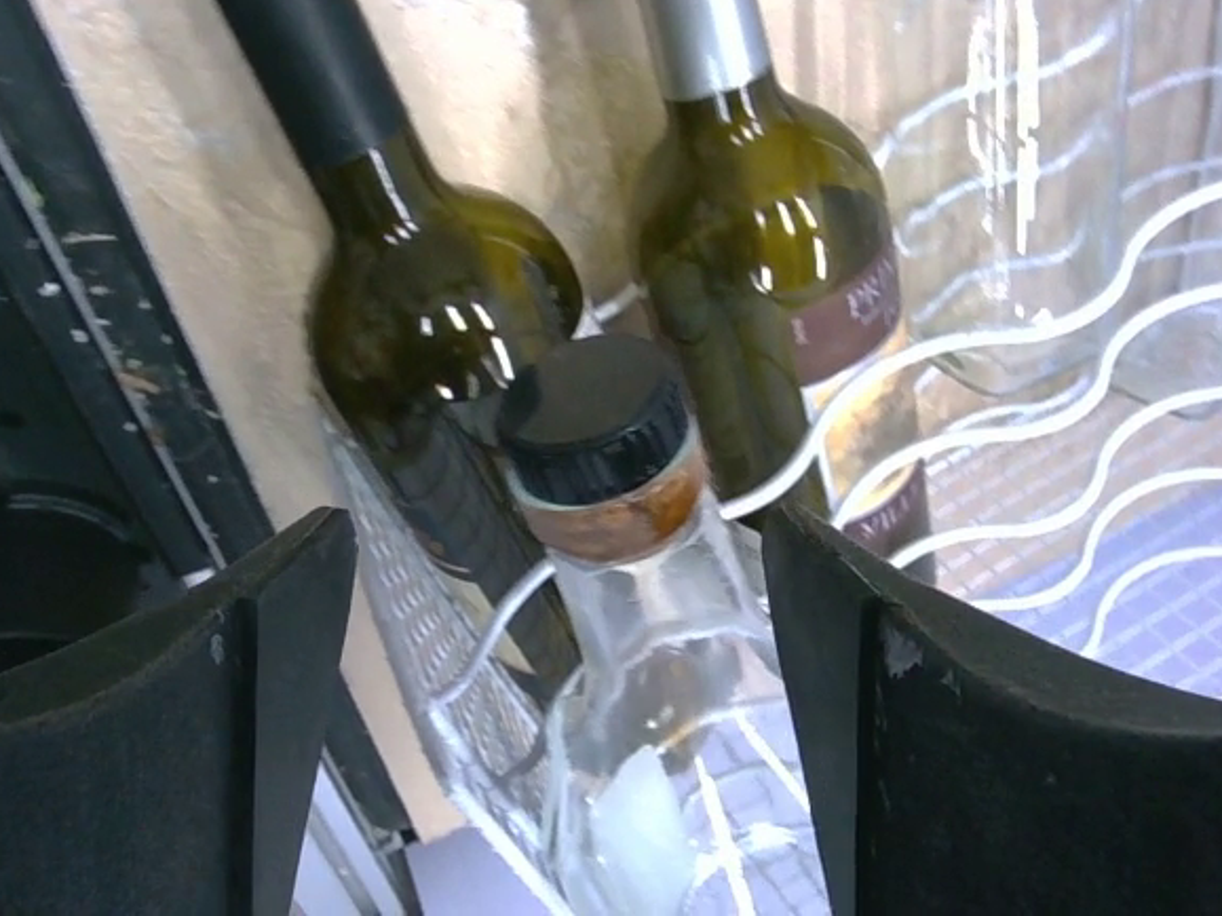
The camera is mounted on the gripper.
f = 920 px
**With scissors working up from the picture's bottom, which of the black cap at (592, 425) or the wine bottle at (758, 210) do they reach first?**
the black cap

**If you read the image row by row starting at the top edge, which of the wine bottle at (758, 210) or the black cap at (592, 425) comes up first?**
the wine bottle

